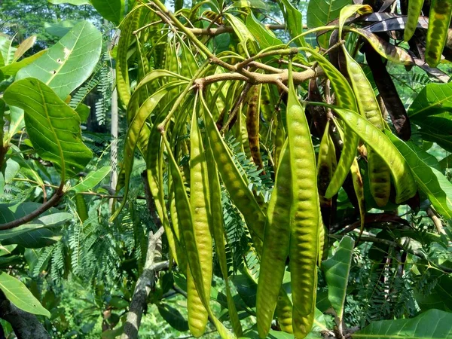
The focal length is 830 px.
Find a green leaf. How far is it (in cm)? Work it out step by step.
Location: (50, 125)
Opposite edges: (19, 80), (81, 170)
Span in pixels = sqrt((81 - 19)^2 + (170 - 80)^2) = 109 px
Physical span ≈ 9.7 cm
Depth = focal length * physical span / span in pixels = 830 * 9.7 / 109 = 73.9 cm
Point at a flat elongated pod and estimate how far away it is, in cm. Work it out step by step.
Location: (198, 227)
Opposite edges: (196, 103), (198, 336)
Span in pixels = sqrt((198 - 196)^2 + (336 - 103)^2) = 233 px
Physical span ≈ 17.4 cm
Depth = focal length * physical span / span in pixels = 830 * 17.4 / 233 = 62.0 cm
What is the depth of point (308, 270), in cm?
56.8
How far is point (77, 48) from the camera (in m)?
0.791
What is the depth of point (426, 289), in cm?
81.6
